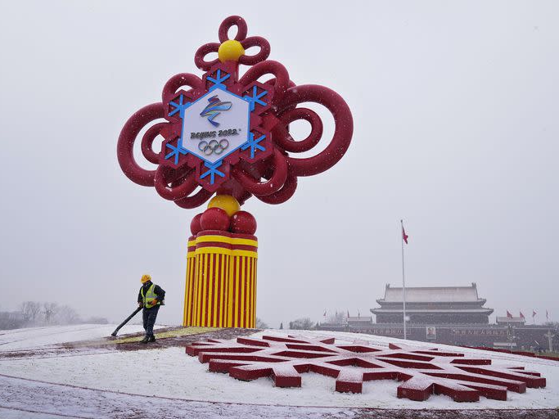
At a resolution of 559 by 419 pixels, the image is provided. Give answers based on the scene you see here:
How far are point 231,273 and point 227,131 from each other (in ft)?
12.7

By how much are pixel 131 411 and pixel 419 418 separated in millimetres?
2360

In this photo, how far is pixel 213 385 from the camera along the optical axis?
16.0ft

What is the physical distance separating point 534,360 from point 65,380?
8.31 m

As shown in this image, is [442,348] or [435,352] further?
[442,348]

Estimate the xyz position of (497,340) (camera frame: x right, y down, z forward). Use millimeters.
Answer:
(18915, 11402, 40168)

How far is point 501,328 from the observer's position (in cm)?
4035

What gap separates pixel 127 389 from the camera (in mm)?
4515

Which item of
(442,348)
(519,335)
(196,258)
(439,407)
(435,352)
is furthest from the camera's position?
(519,335)

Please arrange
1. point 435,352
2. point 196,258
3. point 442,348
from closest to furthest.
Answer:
point 435,352 < point 442,348 < point 196,258

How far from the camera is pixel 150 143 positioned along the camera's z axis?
14045 millimetres

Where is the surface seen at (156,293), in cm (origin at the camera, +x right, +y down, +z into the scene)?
(-217, 148, 823)

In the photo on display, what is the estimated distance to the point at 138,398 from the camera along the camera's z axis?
4110 millimetres

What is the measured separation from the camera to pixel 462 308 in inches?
1674

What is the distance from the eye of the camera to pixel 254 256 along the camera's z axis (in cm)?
1262

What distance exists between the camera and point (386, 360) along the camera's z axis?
6.65 meters

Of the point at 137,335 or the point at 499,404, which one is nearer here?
the point at 499,404

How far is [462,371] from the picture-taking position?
5.90 meters

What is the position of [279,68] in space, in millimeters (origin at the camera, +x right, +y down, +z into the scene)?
(-1, -3848, 12640)

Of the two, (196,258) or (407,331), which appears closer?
(196,258)

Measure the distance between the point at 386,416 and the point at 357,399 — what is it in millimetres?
634

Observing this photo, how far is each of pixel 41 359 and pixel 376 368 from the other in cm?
420

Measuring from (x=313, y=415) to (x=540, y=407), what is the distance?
2.49 metres
